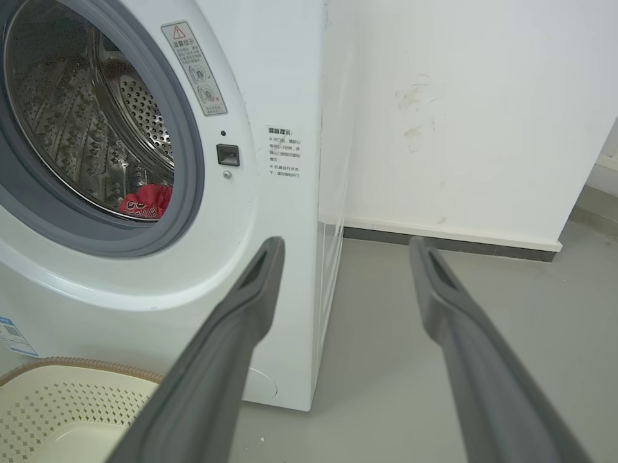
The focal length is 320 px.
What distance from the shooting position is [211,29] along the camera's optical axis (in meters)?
0.262

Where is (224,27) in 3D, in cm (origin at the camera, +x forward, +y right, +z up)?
(25.7, -6.7, 16.3)

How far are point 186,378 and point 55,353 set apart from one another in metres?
0.724

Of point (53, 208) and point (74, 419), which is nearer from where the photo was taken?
point (53, 208)

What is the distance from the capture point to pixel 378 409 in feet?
1.918

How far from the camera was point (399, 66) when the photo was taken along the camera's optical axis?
2.456 ft

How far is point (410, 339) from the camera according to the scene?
2.328ft

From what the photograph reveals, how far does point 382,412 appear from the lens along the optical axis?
57.8 cm

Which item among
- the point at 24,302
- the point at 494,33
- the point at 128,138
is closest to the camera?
the point at 24,302

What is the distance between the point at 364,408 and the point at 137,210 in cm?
53.5

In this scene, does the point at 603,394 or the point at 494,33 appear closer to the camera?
the point at 603,394

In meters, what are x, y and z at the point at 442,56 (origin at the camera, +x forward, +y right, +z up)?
(0.711, 0.314, 0.416)

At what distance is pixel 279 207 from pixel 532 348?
2.310 feet

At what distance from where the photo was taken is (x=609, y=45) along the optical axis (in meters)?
0.601

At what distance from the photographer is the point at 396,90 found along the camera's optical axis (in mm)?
779

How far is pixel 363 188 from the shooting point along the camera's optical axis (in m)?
0.948

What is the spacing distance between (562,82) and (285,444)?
3.147ft

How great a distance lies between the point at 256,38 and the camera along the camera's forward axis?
0.841ft

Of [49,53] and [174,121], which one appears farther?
[49,53]

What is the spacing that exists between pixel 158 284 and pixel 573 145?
96.9 centimetres

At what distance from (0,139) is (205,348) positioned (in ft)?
1.861

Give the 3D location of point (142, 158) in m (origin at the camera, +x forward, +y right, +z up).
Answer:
(0.770, -0.384, 0.170)

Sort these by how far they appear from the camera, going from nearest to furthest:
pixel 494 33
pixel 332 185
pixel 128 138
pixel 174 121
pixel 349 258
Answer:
pixel 174 121, pixel 332 185, pixel 494 33, pixel 128 138, pixel 349 258
